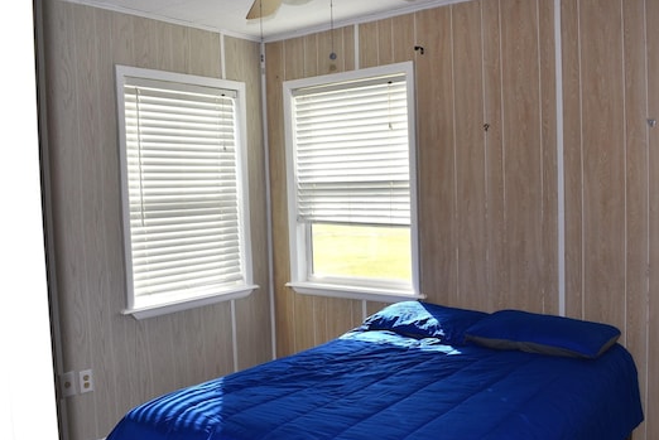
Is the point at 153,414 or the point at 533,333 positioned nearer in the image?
the point at 153,414

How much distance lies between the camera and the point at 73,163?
3.58m

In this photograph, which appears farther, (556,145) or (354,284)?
(354,284)

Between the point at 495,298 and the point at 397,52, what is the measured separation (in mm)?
1608

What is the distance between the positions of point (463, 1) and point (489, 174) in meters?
1.00

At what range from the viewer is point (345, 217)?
443 cm

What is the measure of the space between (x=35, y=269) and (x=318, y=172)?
4.08 meters

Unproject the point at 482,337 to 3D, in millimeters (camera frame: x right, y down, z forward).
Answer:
(755, 578, 3242)

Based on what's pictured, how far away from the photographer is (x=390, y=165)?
418 centimetres

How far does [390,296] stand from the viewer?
413 cm

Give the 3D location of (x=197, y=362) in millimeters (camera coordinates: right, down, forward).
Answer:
(-852, 921, 4243)

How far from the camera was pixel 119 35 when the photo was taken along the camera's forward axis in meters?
3.80

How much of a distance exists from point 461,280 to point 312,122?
1.49 m

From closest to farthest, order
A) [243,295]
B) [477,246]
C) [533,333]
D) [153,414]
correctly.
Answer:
[153,414] < [533,333] < [477,246] < [243,295]

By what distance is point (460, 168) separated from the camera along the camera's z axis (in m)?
3.86

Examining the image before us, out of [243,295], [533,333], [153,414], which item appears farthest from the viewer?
[243,295]

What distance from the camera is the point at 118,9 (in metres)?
3.77

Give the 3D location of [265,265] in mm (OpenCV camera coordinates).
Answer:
(-461, 329, 4764)

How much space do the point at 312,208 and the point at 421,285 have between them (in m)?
0.99

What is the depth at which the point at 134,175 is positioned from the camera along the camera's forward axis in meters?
3.89

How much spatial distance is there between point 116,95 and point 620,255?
286cm

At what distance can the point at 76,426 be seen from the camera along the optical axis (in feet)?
11.8

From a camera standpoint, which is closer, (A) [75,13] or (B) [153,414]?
(B) [153,414]
